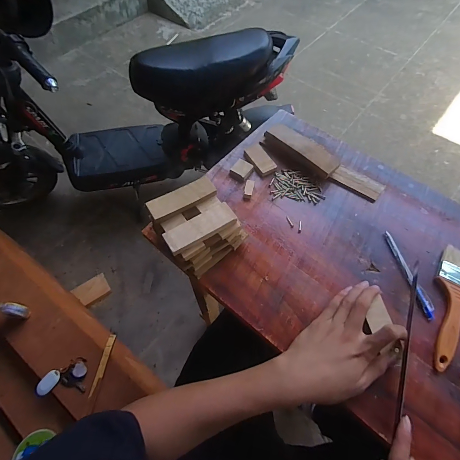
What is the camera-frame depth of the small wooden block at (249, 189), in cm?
50.5
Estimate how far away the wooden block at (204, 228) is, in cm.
39.4
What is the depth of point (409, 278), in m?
0.43
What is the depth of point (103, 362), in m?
0.73
